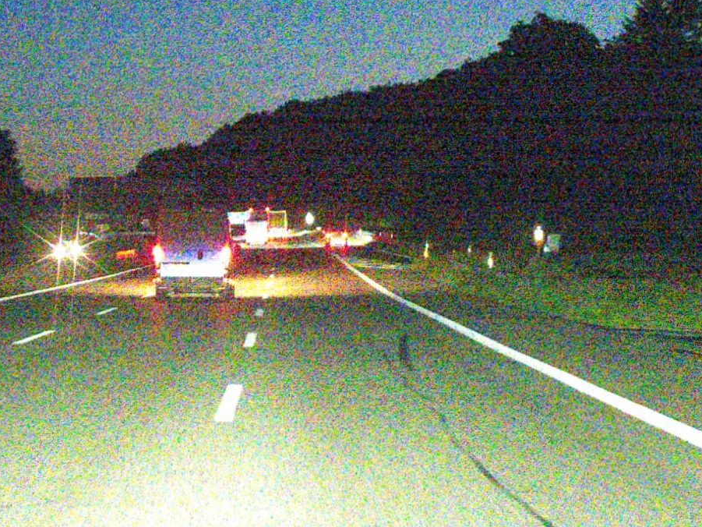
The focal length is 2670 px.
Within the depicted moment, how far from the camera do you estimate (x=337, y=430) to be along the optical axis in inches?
894

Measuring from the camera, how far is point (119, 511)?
51.2ft

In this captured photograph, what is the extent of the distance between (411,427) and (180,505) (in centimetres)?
729

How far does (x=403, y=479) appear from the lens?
18077 millimetres

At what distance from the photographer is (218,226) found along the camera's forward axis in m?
69.2

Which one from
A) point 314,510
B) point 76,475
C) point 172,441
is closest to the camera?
point 314,510

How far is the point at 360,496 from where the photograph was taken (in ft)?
55.5

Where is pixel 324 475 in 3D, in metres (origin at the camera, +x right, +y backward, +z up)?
(-0.18, -18.36, -1.45)

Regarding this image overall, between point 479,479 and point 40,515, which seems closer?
point 40,515

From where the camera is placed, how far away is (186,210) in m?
69.3

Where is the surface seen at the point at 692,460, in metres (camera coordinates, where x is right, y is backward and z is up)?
(2.53, -19.90, -1.45)

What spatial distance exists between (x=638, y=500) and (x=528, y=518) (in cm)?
149

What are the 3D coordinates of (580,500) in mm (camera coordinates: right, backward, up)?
(1435, -16721, -1472)

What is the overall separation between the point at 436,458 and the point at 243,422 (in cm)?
429

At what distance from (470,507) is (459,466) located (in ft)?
10.2

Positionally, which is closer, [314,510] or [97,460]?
[314,510]

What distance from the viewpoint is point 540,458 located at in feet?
65.7

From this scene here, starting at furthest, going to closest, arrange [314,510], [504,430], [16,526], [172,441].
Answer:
[504,430], [172,441], [314,510], [16,526]

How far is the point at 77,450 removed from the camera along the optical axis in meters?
20.1

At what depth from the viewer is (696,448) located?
2092cm

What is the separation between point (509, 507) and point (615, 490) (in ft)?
4.99

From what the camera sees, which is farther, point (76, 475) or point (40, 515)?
point (76, 475)

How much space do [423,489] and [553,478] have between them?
1.33 m
